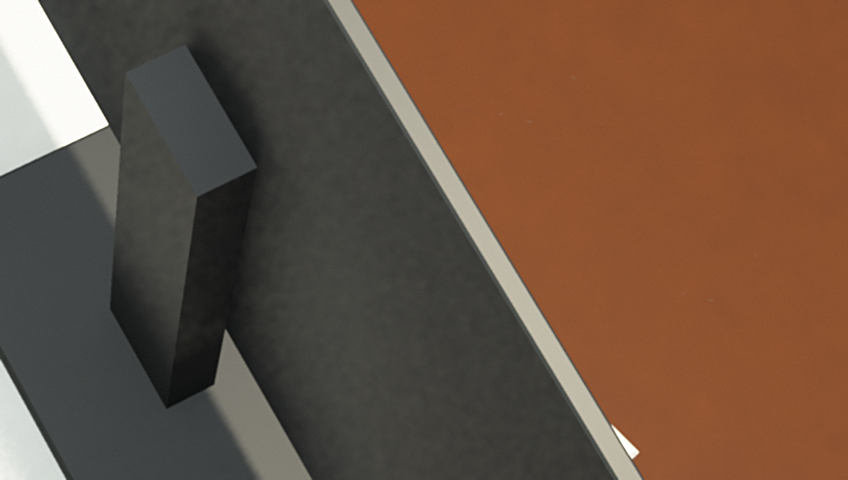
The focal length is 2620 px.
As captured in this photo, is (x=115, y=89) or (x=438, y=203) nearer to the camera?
(x=438, y=203)

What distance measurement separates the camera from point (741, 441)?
87.28 inches

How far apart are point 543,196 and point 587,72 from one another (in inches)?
5.00

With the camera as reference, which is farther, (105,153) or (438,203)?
(105,153)

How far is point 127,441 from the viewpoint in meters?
1.190

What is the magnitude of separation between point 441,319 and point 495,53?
4.879 ft

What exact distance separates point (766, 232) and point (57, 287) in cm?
117.4

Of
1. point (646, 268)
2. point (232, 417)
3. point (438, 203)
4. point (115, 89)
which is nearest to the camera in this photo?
point (438, 203)

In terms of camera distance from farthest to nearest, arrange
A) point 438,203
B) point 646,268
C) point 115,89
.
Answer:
point 646,268 > point 115,89 > point 438,203

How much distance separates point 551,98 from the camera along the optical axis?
230.4cm

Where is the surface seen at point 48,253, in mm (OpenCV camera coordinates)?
(-175, 6, 1216)

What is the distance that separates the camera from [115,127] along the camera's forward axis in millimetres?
1151

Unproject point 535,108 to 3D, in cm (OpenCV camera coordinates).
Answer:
(9.8, -11.6, 229.9)

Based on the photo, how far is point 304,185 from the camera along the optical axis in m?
0.913

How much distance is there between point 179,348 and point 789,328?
3.992ft

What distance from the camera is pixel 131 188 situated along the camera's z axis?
1.044m

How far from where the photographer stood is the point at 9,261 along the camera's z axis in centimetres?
121.3

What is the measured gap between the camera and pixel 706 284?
2.263 metres

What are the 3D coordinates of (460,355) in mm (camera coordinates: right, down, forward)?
(12, 37, 838)

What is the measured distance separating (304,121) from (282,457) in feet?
1.150

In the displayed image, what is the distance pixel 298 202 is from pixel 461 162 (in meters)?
1.344

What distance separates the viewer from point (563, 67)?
2316 mm

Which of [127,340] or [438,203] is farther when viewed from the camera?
[127,340]
